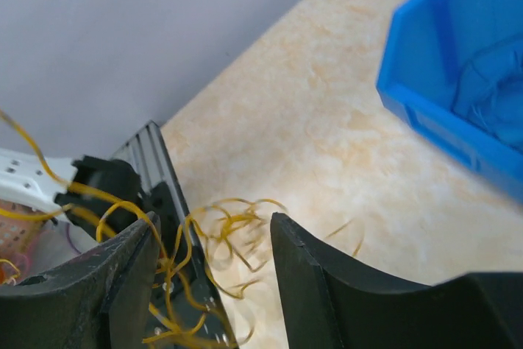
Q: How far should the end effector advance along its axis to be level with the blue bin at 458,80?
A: about 0.186 metres
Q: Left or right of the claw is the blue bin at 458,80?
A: right
